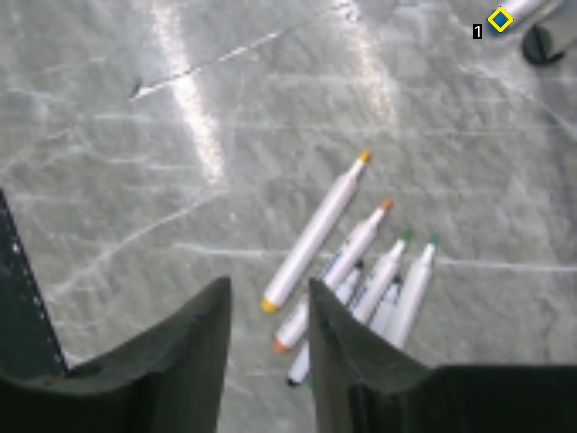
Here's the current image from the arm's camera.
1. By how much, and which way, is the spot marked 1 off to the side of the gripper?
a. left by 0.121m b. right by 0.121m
b
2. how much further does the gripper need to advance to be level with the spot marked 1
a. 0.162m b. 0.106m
a
